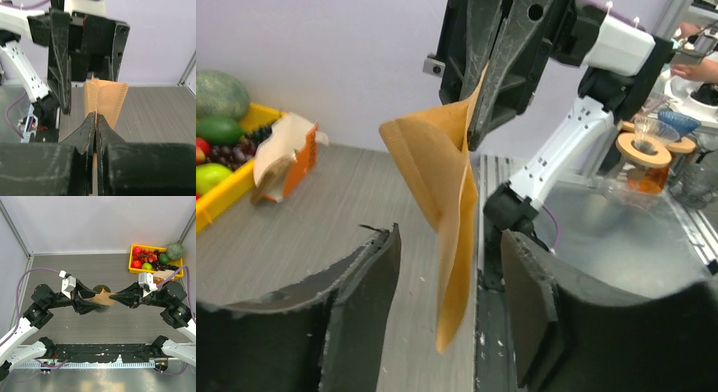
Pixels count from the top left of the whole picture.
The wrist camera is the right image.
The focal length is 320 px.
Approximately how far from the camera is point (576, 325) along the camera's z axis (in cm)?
6.4

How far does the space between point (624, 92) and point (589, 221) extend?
1.128 ft

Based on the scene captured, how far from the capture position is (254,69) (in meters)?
0.736

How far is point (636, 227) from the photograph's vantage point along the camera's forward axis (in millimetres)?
753

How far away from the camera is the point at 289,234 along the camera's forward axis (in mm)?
589

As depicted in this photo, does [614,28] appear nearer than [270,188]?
Yes

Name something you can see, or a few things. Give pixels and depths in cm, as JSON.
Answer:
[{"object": "hanging paper", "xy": [440, 188], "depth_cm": 12.6}]

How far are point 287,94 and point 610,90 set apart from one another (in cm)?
71.0

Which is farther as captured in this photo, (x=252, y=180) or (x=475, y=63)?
(x=252, y=180)

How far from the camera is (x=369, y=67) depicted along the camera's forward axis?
71.4cm

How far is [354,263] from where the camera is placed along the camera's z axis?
0.098 metres

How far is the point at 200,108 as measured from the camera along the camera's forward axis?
0.662m

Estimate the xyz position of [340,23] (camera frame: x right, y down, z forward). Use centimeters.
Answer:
(-24.3, -36.1, 65.9)

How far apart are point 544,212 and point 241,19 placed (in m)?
0.777

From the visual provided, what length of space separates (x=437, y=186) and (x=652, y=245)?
0.749 m

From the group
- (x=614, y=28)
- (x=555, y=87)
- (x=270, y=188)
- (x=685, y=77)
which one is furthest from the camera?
(x=685, y=77)

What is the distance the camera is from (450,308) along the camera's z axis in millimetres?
115

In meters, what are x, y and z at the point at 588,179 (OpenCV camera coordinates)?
(0.353, -0.050, 0.860)
